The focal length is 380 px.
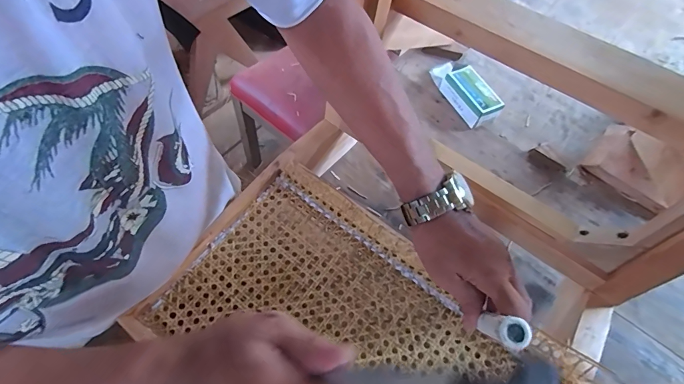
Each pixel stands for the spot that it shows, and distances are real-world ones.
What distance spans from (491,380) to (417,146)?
29.1cm

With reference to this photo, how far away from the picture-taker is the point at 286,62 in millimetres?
1172

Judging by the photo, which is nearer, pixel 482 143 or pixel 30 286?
pixel 30 286

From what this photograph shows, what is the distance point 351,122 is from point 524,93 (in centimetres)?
66.9

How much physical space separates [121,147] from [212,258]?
29.8 centimetres

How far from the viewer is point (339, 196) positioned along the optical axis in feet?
1.71

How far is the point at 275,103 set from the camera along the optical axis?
111.0 centimetres

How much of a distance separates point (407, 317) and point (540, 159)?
0.49 metres

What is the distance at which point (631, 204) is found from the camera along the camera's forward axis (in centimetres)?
73.3

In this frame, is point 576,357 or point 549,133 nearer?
point 576,357

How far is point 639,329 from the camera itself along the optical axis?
617 millimetres

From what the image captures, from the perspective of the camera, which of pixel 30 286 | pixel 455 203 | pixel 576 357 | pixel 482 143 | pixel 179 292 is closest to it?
pixel 30 286

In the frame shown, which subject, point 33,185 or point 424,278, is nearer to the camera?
point 33,185

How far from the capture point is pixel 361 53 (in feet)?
1.12

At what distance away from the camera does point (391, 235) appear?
49.5cm

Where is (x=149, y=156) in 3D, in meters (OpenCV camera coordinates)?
(-0.141, -0.026, 0.273)

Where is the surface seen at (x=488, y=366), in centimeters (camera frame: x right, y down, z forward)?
(17.1, 20.3, 44.8)

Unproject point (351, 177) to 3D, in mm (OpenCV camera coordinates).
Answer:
(17, -29, 716)

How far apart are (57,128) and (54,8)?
0.06 m

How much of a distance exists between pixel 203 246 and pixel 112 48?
13.90 inches

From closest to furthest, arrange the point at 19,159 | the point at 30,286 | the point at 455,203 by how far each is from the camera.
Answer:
the point at 19,159, the point at 30,286, the point at 455,203

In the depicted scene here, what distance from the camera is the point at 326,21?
0.33 meters

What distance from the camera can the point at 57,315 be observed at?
29.7 centimetres
